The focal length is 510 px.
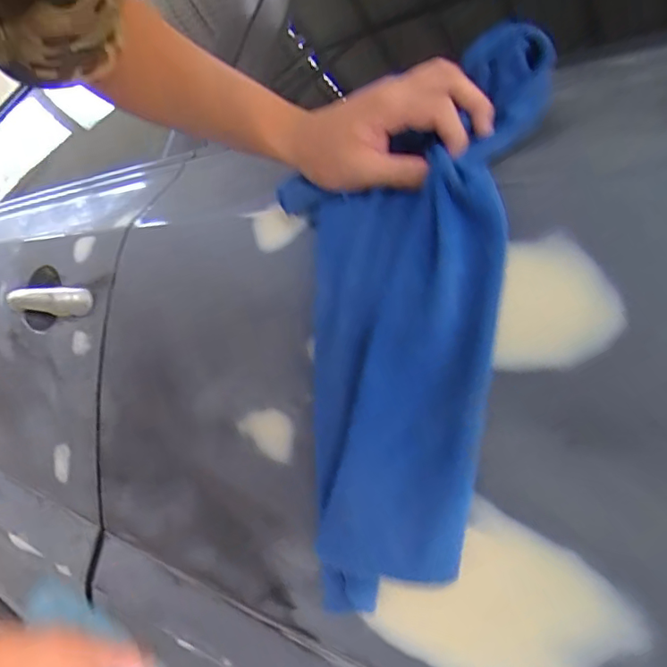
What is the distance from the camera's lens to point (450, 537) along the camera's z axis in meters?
0.31

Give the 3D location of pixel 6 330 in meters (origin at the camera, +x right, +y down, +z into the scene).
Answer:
(-0.483, -0.005, 0.747)

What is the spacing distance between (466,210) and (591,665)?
279 mm

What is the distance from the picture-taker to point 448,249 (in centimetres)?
32.3

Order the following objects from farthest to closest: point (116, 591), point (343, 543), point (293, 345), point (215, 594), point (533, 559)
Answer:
point (116, 591)
point (215, 594)
point (293, 345)
point (343, 543)
point (533, 559)

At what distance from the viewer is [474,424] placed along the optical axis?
303 mm

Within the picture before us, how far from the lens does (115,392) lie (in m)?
0.57

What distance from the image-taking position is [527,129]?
350mm

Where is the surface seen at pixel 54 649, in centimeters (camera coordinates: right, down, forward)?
(-19.7, 22.4, 35.8)

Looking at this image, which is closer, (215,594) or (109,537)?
(215,594)

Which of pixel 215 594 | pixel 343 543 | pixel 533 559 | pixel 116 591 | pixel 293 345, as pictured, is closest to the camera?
pixel 533 559

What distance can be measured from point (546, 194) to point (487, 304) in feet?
0.56

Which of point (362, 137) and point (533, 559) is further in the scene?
point (362, 137)

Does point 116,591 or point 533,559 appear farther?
point 116,591

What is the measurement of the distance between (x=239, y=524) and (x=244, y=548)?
0.073 ft

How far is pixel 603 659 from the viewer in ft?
0.94

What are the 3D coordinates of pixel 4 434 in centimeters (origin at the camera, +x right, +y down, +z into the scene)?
(-49.0, 15.0, 75.2)

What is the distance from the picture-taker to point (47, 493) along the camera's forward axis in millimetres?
677

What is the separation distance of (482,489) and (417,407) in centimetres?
6.8

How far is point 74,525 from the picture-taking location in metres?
0.64

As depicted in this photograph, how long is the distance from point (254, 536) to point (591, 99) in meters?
0.45

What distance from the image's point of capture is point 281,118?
0.40 metres

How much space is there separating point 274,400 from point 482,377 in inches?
7.52
